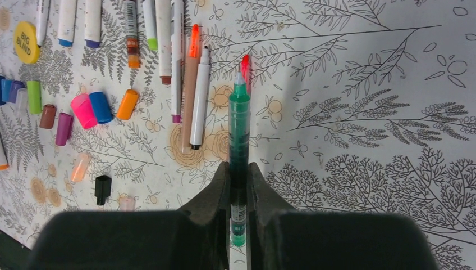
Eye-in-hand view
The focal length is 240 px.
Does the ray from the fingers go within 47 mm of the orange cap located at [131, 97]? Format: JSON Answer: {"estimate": false}
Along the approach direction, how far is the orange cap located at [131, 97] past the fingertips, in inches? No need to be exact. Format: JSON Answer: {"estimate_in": 4}
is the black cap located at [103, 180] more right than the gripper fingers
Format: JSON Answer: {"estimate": false}
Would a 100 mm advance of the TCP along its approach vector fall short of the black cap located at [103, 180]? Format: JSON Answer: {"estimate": false}
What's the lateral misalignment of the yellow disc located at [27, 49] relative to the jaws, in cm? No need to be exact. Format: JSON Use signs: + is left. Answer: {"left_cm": 27}
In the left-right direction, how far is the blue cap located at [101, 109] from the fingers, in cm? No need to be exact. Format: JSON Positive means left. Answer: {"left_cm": 14}
